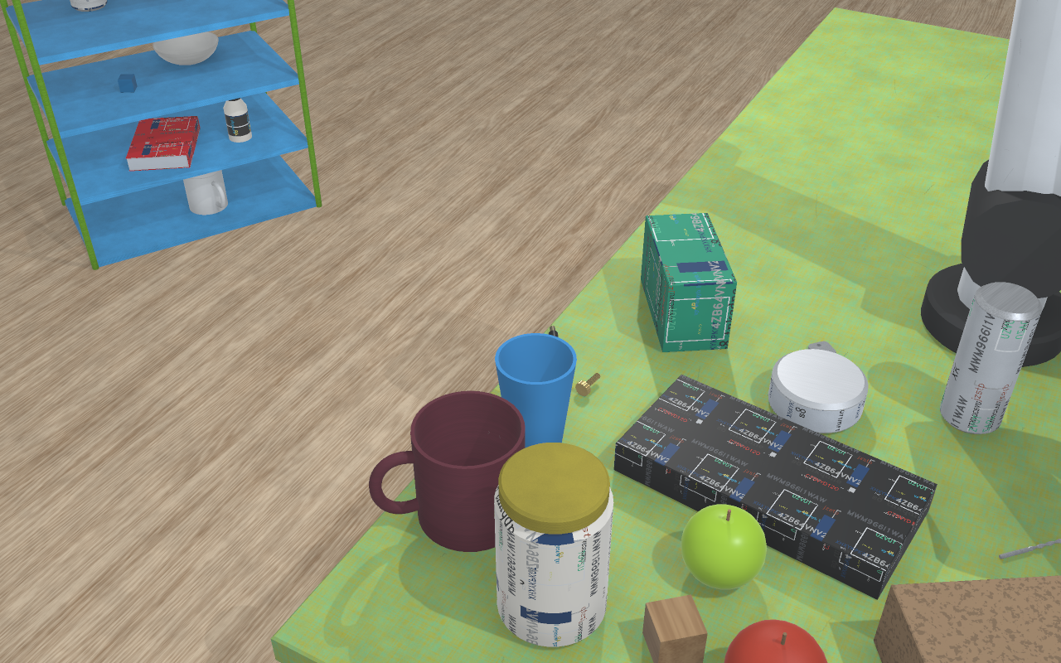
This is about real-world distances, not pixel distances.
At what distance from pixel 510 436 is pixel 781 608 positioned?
0.247m

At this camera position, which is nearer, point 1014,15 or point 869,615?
point 869,615

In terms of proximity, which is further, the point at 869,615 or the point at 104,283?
the point at 104,283

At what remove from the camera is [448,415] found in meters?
0.865

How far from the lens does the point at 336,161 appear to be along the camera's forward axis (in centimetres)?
269.8

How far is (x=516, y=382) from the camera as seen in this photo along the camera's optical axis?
0.870 metres

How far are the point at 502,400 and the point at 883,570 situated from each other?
12.33 inches

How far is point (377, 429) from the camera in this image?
1.911 m

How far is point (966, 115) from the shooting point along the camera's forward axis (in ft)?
4.773

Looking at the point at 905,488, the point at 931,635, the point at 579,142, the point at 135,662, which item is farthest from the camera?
the point at 579,142

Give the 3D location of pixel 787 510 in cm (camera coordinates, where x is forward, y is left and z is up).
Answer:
(83.6, -20.1, -14.0)

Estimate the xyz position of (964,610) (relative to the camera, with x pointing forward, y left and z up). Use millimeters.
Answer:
(722, -293, -188)

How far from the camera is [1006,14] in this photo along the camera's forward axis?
3487 mm

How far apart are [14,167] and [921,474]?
8.039 feet

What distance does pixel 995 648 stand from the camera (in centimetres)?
69.7

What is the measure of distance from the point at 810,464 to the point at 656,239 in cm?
28.9

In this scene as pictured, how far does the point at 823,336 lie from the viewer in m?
1.066
